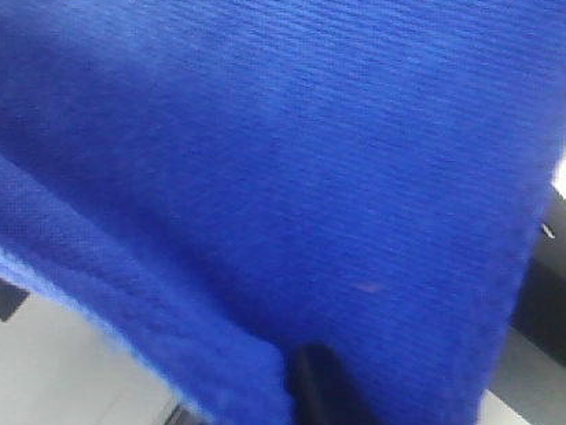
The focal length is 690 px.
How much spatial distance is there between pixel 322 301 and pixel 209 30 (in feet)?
0.175

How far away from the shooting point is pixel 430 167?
11.3 cm

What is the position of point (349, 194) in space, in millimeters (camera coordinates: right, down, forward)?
(11, -3, 118)

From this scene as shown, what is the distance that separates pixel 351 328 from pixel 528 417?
0.567 ft

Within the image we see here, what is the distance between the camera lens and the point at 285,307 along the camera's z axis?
121 millimetres

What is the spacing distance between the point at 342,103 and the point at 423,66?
15mm

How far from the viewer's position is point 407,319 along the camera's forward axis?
11.3cm

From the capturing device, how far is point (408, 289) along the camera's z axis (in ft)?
0.373

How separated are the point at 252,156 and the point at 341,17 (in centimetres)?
2.9

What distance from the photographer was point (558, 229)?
0.256 meters

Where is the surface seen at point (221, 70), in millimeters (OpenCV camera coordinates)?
(-11, -26, 126)

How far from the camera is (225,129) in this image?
126 mm

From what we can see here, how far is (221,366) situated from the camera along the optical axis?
3.96 inches

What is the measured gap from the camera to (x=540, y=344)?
0.229 metres

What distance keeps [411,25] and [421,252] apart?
37 millimetres

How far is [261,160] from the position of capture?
0.407ft

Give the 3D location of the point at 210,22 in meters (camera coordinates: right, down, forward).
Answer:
(-0.013, -0.035, 0.126)

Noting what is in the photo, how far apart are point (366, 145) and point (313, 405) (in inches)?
1.77
